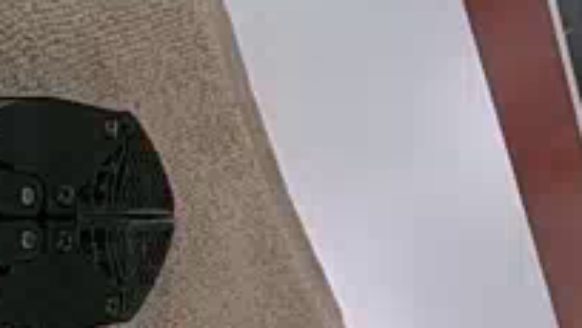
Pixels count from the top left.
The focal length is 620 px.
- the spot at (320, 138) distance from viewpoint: 31 centimeters
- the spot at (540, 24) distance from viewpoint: 260 centimeters
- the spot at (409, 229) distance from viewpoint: 35 centimeters
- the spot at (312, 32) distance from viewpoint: 31 centimeters
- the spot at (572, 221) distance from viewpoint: 261 centimeters
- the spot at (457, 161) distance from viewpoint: 39 centimeters
